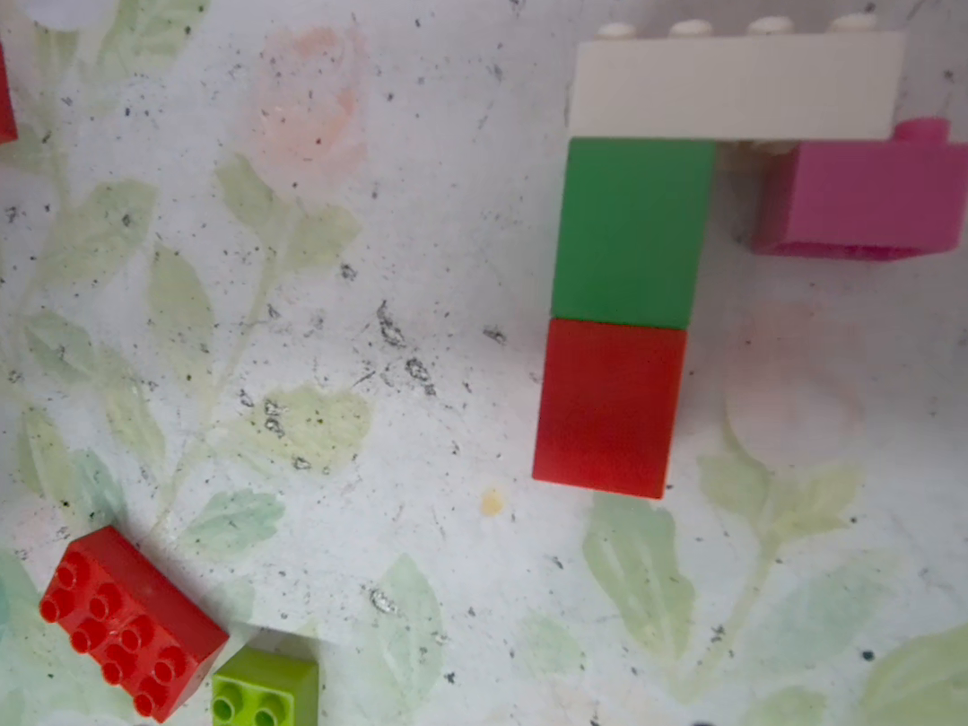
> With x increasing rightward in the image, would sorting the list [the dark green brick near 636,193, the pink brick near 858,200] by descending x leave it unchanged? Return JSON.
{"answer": "no"}
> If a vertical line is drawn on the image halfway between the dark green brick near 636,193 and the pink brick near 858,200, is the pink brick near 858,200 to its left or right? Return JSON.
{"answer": "right"}
